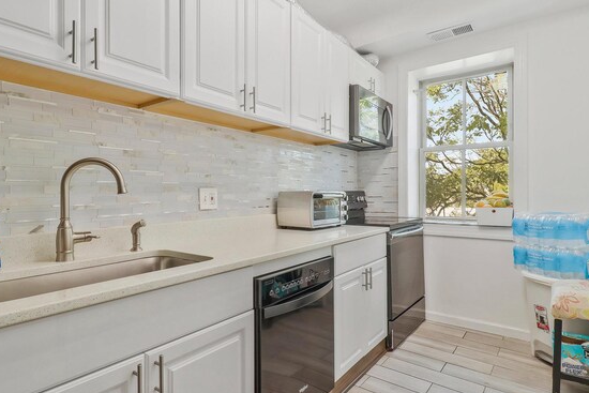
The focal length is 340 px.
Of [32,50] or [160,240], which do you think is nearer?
[32,50]

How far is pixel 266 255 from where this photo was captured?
139 cm

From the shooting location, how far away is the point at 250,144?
2.25 metres

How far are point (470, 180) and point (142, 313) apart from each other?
9.92ft

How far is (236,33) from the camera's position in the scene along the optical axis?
173 centimetres

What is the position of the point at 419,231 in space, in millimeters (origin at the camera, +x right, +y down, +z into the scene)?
(1098, 312, 2985)

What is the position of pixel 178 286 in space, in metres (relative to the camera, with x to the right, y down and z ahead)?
(-0.36, 0.28, 1.07)

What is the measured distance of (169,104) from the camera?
158cm

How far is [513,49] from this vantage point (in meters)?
2.73

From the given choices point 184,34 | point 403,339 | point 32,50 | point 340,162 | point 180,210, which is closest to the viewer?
point 32,50

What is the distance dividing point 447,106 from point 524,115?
750 millimetres

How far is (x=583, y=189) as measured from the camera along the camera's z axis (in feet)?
7.93

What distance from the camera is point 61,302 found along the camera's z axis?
2.59 ft

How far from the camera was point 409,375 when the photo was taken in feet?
6.98

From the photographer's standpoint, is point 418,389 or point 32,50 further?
point 418,389

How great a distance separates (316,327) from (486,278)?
1881 mm

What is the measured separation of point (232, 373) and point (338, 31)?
2.92m

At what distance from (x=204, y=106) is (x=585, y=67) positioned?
2.67m

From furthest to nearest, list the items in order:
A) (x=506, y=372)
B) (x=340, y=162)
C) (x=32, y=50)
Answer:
(x=340, y=162) > (x=506, y=372) > (x=32, y=50)

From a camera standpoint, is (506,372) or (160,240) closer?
(160,240)

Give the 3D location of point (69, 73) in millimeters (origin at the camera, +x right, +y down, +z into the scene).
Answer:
(-761, -415, 1160)

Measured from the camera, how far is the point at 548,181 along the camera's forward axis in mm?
2551

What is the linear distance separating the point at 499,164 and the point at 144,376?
3.12m
